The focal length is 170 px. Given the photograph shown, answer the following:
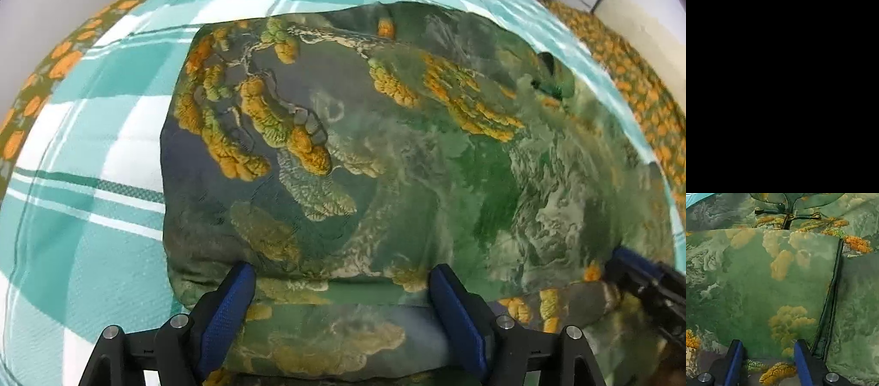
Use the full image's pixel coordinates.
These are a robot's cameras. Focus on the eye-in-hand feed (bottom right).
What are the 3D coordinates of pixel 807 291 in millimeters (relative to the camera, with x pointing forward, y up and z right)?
(122, -1, 18)

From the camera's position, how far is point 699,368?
4.31 inches

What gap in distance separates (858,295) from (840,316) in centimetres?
2.2

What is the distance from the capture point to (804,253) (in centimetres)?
13.1

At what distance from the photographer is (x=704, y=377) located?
72 mm

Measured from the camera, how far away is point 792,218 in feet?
0.631

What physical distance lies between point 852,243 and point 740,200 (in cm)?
16.9

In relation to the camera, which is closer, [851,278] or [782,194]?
[851,278]

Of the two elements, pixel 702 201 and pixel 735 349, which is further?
pixel 702 201

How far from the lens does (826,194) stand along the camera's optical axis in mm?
214

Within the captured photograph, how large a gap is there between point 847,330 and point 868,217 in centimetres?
13.3

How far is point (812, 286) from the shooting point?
122 mm

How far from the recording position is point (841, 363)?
0.333ft

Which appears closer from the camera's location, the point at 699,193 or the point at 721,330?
the point at 721,330

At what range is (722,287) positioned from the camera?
0.446 feet

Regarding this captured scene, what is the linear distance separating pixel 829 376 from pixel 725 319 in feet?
0.286

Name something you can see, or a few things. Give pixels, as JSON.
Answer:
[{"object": "jacket", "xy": [742, 283]}]

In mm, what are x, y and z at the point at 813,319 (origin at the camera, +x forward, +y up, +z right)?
(116, -20, 21)
